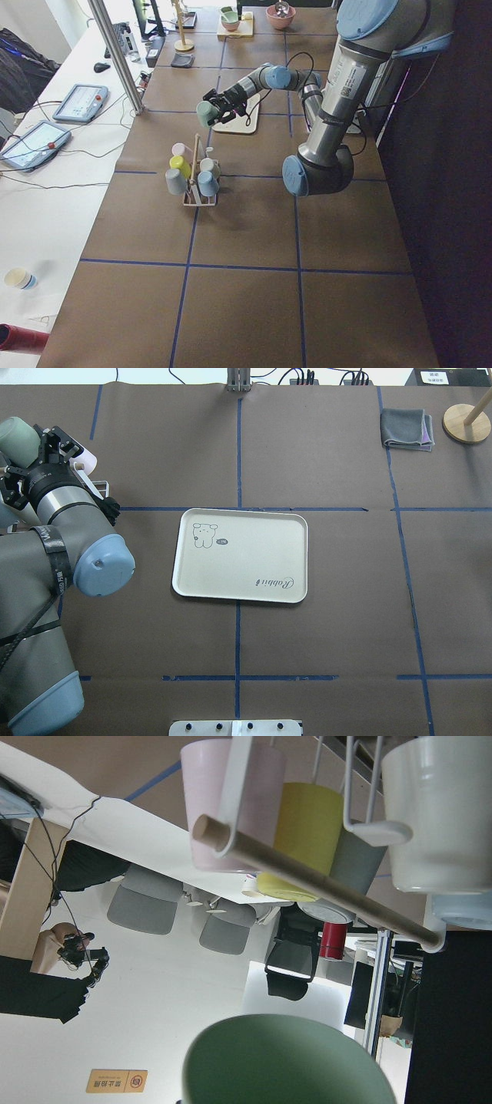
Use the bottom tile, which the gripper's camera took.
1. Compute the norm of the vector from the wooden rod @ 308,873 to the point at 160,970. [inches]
approx 96.2 in
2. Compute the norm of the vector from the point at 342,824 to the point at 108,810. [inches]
approx 27.9 in
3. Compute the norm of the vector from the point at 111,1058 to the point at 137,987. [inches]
approx 18.6 in
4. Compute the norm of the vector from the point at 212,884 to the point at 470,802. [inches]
approx 46.6 in
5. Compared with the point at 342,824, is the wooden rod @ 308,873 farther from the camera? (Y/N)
N.
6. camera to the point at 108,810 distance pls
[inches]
That's 33.6 in.
